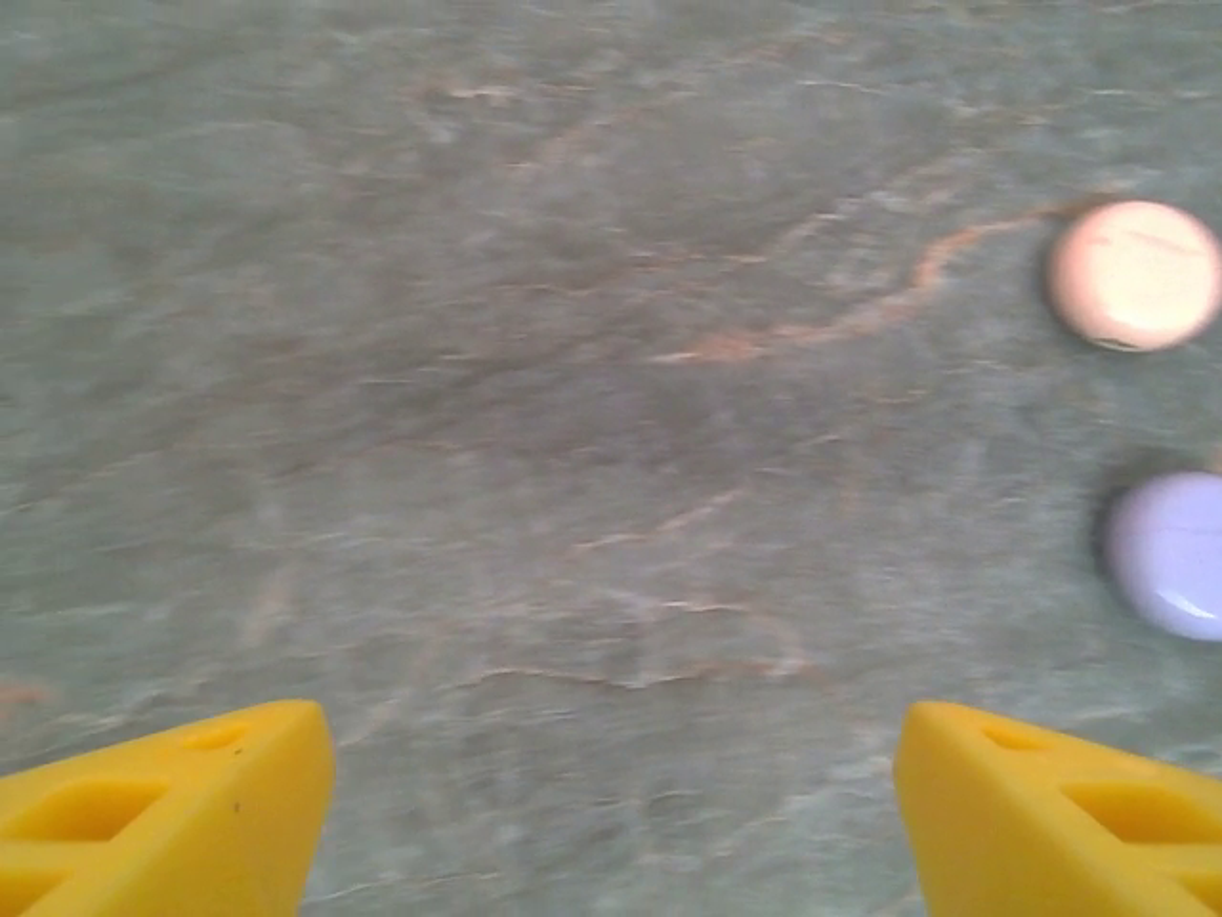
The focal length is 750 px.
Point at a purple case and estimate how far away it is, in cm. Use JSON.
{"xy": [1173, 554], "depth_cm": 21.3}
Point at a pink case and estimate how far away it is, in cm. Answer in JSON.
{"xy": [1135, 276], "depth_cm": 23.4}
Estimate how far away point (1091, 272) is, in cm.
23.5
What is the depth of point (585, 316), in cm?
25.0
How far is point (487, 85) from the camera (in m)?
0.271
